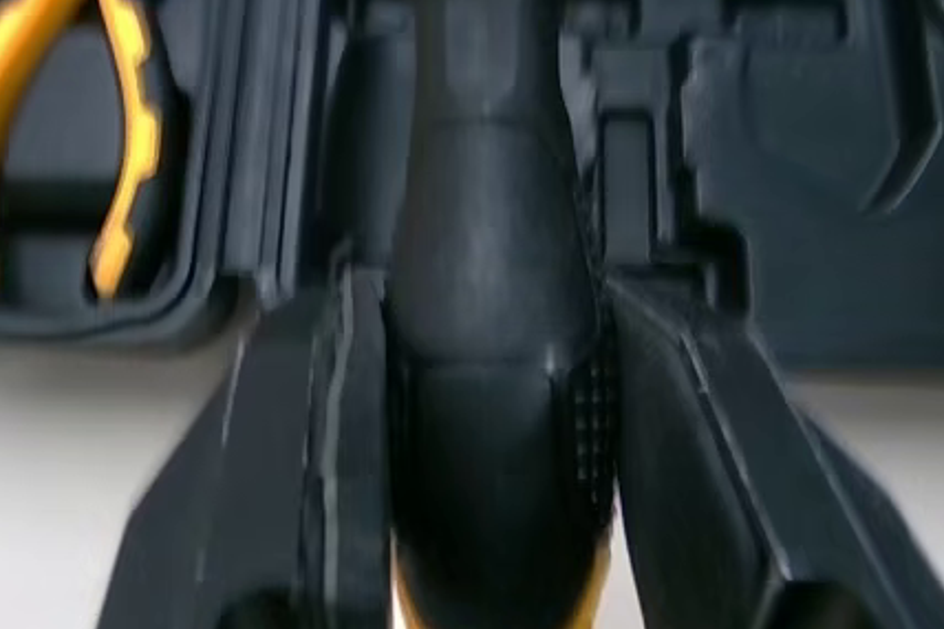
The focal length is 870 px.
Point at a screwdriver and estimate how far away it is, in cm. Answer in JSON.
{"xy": [503, 404], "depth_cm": 7.6}
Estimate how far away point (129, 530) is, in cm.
6.0
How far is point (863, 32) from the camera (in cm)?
19.5
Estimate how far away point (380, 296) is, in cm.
8.6
